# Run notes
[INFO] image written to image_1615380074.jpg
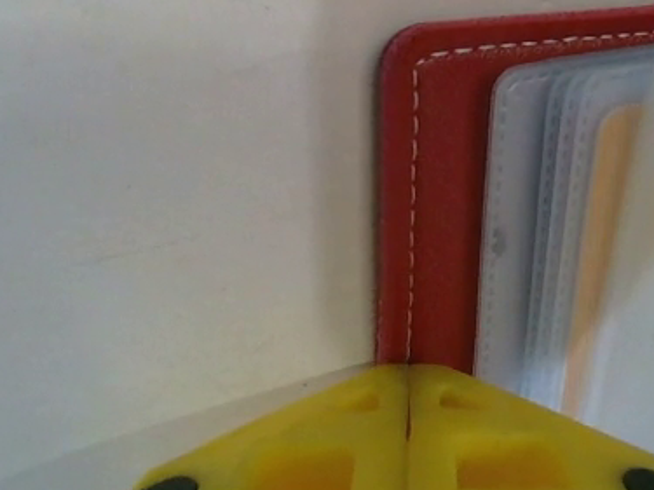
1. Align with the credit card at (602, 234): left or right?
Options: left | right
right
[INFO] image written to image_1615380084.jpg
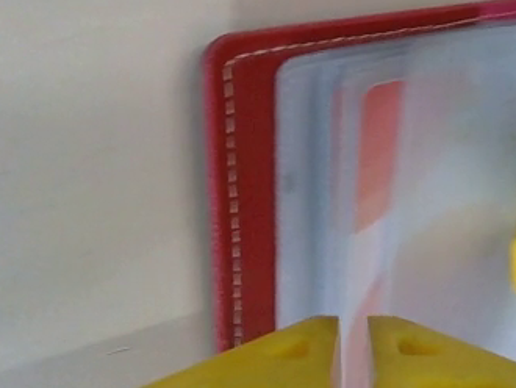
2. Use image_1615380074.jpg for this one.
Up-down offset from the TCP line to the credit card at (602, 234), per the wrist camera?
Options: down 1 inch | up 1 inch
up 1 inch
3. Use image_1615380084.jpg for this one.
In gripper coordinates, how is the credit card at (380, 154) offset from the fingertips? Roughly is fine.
right 0 inches / up 1 inch / forward 1 inch
